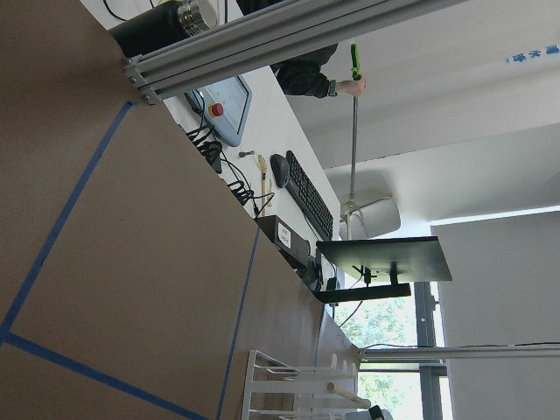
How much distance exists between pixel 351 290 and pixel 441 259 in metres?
0.30

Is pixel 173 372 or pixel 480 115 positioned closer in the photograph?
pixel 173 372

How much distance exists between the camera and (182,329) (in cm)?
61.9

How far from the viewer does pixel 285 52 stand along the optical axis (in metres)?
0.52

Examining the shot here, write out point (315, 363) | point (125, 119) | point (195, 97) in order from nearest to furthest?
point (125, 119)
point (195, 97)
point (315, 363)

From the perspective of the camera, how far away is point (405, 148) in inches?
92.62

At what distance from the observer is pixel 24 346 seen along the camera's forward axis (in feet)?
1.32

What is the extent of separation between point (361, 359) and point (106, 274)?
1.13 meters

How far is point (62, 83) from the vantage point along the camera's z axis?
48.8 cm

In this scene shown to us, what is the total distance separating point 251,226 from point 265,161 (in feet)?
1.30

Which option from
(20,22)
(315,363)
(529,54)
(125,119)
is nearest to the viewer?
(20,22)

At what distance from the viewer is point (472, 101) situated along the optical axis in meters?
2.31

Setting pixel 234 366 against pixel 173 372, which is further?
pixel 234 366

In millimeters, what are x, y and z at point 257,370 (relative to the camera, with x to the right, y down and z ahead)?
(-44, 309, 794)

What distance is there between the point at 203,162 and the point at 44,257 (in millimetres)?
350

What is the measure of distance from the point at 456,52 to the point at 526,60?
19.16 inches

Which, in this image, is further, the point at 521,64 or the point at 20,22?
the point at 521,64

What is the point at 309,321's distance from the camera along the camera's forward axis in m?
1.07

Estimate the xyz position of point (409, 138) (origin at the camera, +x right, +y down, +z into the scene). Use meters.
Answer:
(0.756, -0.430, 2.375)

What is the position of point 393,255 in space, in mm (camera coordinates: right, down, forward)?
(310, 120, 1119)

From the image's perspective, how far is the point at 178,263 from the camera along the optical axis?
633 mm

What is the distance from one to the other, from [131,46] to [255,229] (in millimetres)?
426

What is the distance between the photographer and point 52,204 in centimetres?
45.3
